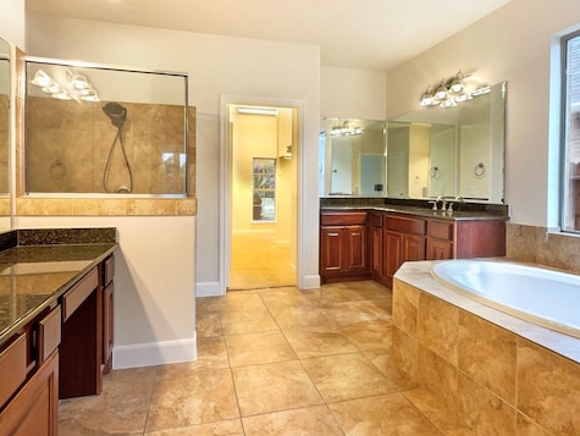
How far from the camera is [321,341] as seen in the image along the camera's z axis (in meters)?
2.57

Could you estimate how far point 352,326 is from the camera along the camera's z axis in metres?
2.85

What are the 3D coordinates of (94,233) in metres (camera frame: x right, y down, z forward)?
(-1.16, 0.09, 1.97)

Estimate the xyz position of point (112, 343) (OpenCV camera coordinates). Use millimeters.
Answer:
(-1097, 778, 2064)

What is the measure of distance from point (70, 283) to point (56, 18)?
312 cm

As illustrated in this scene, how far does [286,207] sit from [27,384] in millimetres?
5814

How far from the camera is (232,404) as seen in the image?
1787mm

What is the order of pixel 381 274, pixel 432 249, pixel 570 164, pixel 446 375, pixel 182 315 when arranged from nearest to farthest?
pixel 446 375
pixel 182 315
pixel 570 164
pixel 432 249
pixel 381 274

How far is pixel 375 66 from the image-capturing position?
4.55 m

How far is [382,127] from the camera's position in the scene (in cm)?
476

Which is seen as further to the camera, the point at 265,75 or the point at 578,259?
the point at 265,75

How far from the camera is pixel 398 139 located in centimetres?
458

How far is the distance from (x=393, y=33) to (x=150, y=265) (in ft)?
10.7

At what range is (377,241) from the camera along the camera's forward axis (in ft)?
13.3

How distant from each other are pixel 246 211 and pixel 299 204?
14.3 ft

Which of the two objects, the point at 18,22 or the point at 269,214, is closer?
the point at 18,22

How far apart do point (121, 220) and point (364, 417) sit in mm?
1727

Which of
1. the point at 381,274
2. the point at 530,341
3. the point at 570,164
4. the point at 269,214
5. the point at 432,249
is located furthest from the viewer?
the point at 269,214

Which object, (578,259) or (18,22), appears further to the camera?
(578,259)

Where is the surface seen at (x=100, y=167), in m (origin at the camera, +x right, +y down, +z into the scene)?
(-1.55, -0.41, 2.73)

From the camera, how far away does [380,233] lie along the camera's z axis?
4.03 m

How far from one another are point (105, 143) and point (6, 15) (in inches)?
43.9

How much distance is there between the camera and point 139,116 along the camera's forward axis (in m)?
2.88
